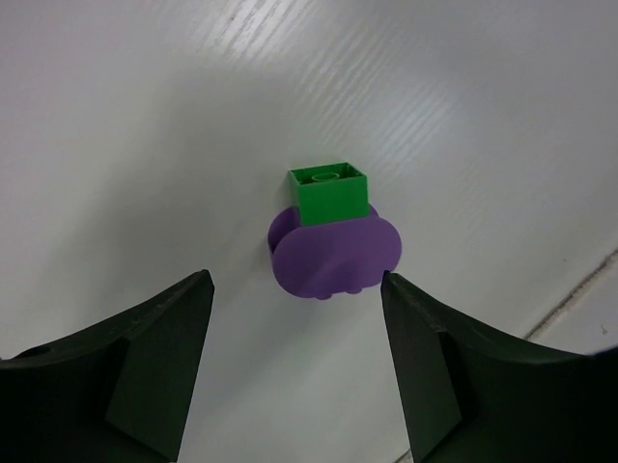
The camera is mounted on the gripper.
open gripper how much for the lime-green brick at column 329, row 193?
3.3 cm
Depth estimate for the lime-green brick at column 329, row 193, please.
16.7 cm
